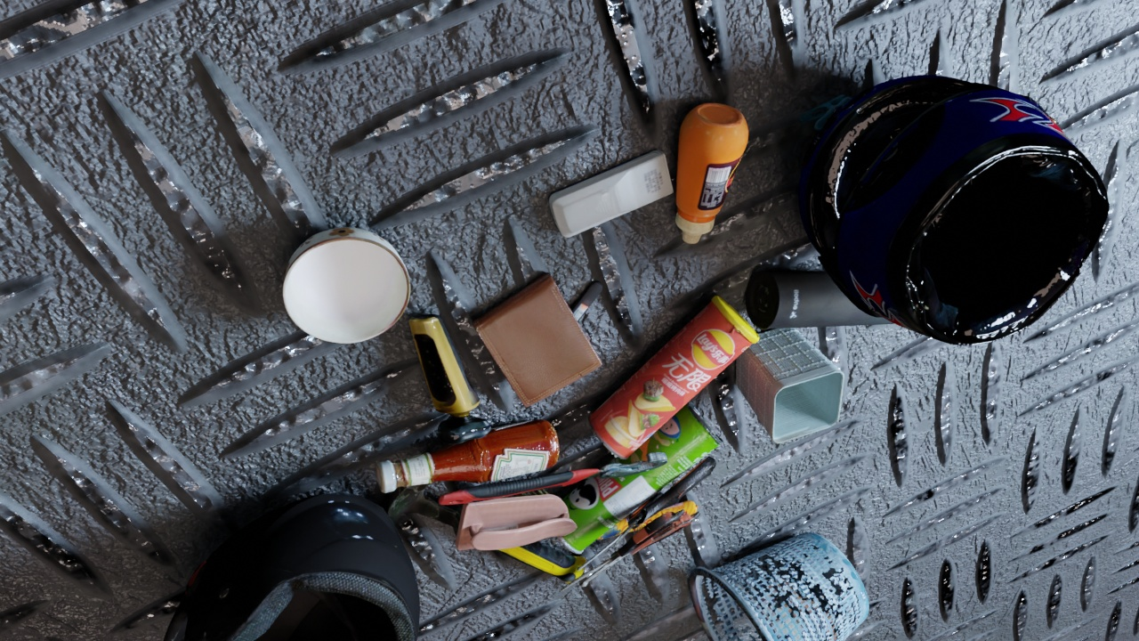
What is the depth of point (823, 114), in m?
0.84
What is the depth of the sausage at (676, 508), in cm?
113.1
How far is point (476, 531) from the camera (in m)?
1.03
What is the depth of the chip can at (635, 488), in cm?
103.7
